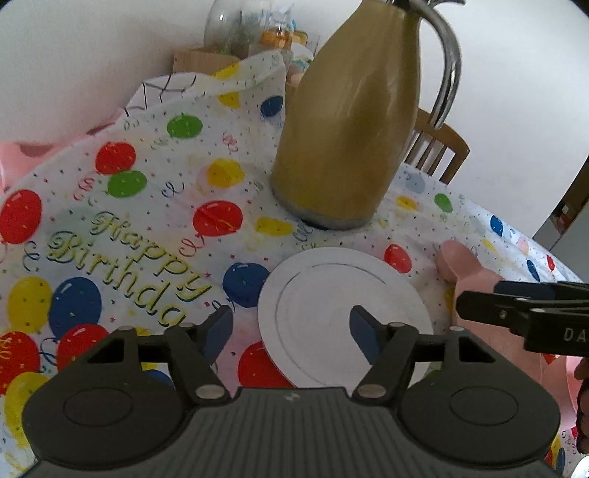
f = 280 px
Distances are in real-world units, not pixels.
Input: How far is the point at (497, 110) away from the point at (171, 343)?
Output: 1303 mm
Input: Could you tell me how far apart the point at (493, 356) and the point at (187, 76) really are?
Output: 452 mm
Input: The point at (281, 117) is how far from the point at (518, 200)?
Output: 1278 mm
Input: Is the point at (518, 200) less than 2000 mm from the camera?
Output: yes
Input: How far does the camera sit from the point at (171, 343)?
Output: 82 mm
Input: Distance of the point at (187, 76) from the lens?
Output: 335 mm
